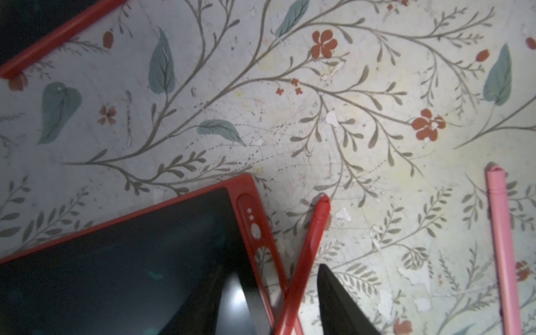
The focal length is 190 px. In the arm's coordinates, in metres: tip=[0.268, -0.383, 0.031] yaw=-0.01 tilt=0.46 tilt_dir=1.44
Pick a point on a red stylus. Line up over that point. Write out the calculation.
Red stylus: pixel (306, 261)
Where the gripper would land: (266, 260)
Gap right in the image ≈ 0.022 m
Gap up in the image ≈ -0.001 m
Image right, in the arm's axes = (cos(yaw), sin(yaw)) = (cos(-0.01), sin(-0.01)) = (1.000, -0.010)
Image up, in the arm's axes = (-sin(yaw), cos(yaw)) = (0.010, 1.000)
Move = gap right × image right + gap up × image up = 0.022 × (1.000, -0.010) + (-0.001) × (0.010, 1.000) = (0.022, -0.001) m
Target = tip + move = (0.268, -0.383) + (0.022, -0.001) = (0.290, -0.384) m
Length of the move = √(0.022² + (-0.001)²) = 0.022 m
Lined up before the move (within 0.02 m)? 0.022 ≥ 0.02, so no
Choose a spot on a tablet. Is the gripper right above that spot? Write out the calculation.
Tablet: pixel (110, 280)
Where the gripper would land: (266, 260)
Gap right in the image ≈ -0.085 m
Gap up in the image ≈ -0.007 m
Image right, in the arm's axes = (cos(yaw), sin(yaw)) = (cos(-0.01), sin(-0.01)) = (1.000, -0.010)
Image up, in the arm's axes = (-sin(yaw), cos(yaw)) = (0.010, 1.000)
Move = gap right × image right + gap up × image up = -0.085 × (1.000, -0.010) + (-0.007) × (0.010, 1.000) = (-0.085, -0.006) m
Target = tip + move = (0.268, -0.383) + (-0.085, -0.006) = (0.183, -0.389) m
Length of the move = √((-0.085)² + (-0.006)²) = 0.085 m
Lined up (within 0.02 m)? 0.085 ≥ 0.02, so no
